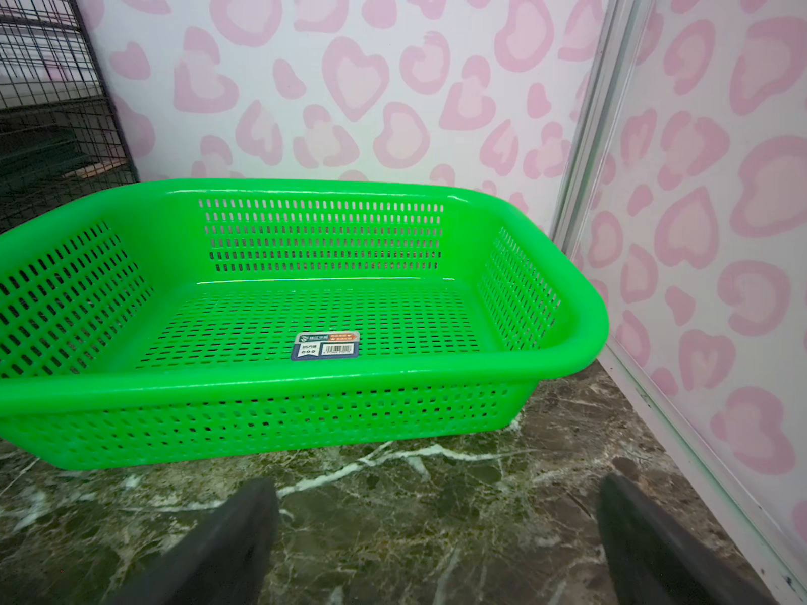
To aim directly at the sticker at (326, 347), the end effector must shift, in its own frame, down.
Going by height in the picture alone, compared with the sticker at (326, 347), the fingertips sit lower.
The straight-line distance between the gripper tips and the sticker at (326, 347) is 21.9 centimetres.
